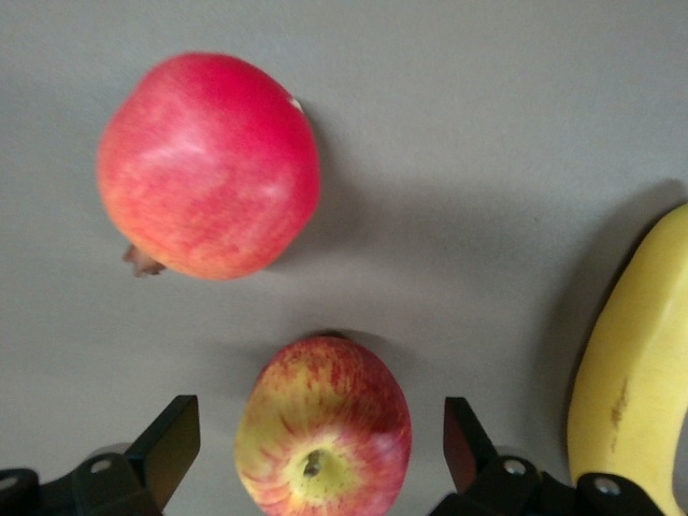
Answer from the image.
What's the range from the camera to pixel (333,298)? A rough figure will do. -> The camera is 204 mm from pixel (333,298).
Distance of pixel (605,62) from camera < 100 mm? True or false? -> False.
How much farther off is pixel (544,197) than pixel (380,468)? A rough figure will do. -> It's 36 mm farther away.
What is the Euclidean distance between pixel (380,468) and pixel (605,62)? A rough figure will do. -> 191 mm
